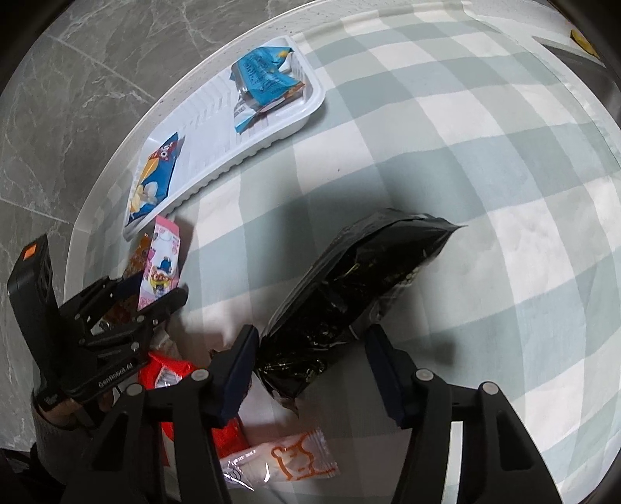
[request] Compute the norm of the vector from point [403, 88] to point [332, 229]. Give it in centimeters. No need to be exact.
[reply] 14 cm
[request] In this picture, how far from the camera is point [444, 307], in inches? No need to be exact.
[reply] 4 in
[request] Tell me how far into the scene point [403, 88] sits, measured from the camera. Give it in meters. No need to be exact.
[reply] 0.14 m
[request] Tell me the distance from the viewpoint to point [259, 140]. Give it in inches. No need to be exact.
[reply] 6 in
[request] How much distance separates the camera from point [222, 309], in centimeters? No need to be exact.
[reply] 17 cm
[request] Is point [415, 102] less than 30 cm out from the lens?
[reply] yes
